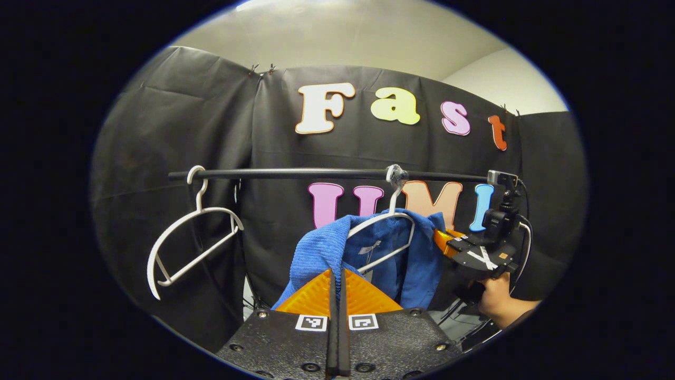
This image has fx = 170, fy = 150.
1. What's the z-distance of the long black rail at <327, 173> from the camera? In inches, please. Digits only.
9.4
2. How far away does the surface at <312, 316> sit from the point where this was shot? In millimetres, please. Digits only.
63
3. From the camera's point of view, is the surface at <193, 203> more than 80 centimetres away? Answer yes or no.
no
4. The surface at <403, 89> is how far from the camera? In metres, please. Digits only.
0.602
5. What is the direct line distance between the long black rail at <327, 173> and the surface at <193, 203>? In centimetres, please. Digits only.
50.9
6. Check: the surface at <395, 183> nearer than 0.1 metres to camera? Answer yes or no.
no
